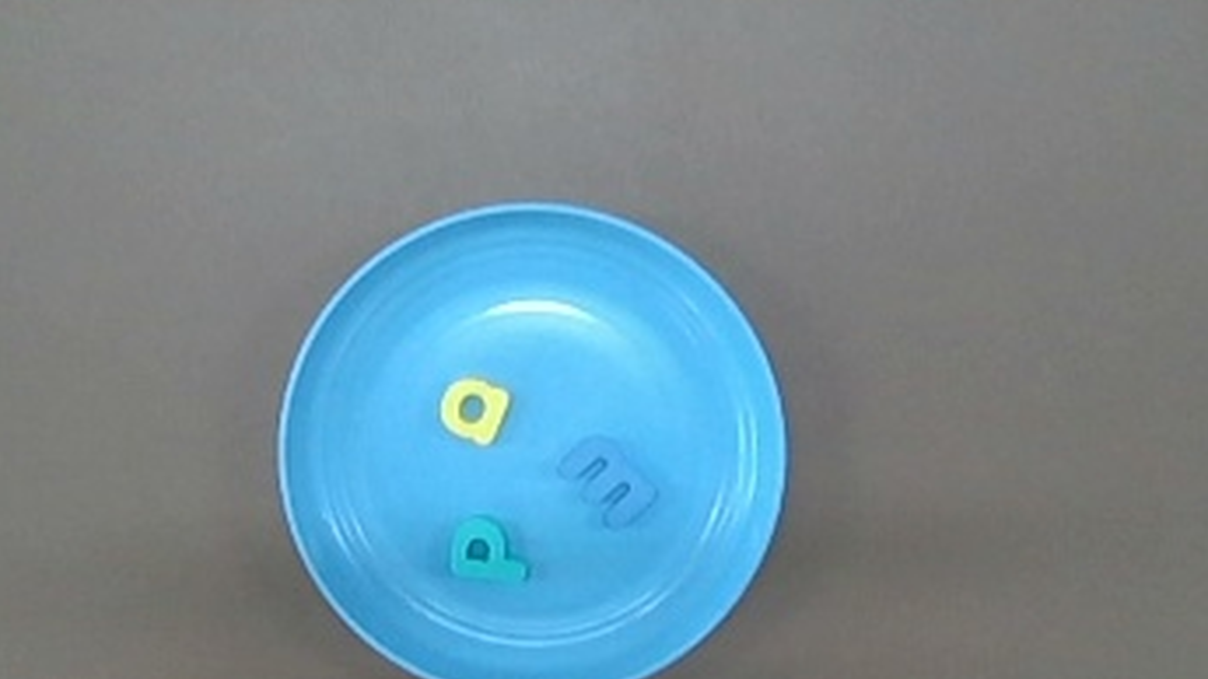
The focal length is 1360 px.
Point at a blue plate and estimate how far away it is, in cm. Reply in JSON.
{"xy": [533, 432], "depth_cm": 55.2}
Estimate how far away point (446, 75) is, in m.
0.542
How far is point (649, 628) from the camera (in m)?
0.548
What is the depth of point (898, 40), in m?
0.537
